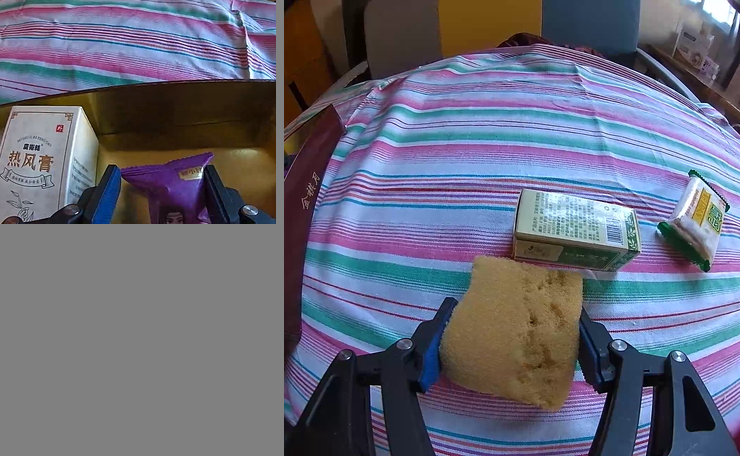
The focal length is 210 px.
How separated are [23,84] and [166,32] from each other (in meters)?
0.165

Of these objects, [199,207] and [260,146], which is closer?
[199,207]

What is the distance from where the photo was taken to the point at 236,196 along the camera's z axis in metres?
0.081

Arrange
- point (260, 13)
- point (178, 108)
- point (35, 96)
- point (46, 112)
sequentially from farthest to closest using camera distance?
point (260, 13) → point (35, 96) → point (178, 108) → point (46, 112)

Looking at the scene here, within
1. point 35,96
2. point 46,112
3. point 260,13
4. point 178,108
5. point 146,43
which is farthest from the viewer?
point 260,13

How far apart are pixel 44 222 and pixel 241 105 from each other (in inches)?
5.33

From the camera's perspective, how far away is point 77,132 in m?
0.108

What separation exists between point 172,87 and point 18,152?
0.095 m

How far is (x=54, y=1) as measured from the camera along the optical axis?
0.889ft

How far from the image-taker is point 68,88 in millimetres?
187

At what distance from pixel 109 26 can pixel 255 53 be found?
0.547ft

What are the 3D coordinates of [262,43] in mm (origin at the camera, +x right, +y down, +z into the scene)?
(143, -81, 204)

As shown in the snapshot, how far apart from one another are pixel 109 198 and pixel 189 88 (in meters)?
0.075

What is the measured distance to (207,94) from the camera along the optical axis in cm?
12.4

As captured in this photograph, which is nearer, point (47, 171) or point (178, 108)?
point (47, 171)

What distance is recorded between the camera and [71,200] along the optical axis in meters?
0.094

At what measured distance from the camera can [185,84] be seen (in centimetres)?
11.7

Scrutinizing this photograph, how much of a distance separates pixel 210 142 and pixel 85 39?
0.555 feet

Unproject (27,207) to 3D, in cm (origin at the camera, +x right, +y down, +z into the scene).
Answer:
(-5.5, 4.6, 8.6)

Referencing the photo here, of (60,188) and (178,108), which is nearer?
(60,188)

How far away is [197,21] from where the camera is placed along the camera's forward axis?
0.227 metres

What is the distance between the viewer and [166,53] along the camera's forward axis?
201 mm

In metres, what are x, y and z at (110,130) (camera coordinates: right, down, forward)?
(-0.020, 0.013, 0.152)
